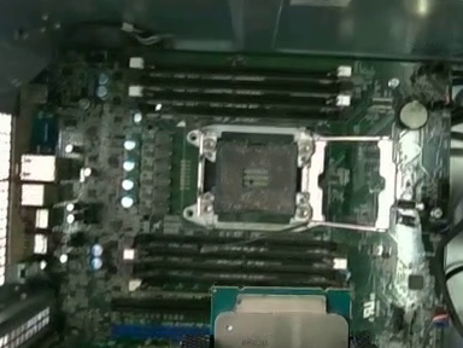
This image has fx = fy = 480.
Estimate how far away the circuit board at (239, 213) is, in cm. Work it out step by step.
Actual span ≈ 28.0 cm
Opposite edges: (59, 213), (442, 215)
Span in the image = √((442 - 59)² + (215 - 213)²) = 383 px
Depth = focal length · actual span / span in the image = 480 · 28.0 / 383 = 35.1 cm
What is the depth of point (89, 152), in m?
0.35
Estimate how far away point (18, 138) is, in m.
0.33
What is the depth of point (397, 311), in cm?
35.1
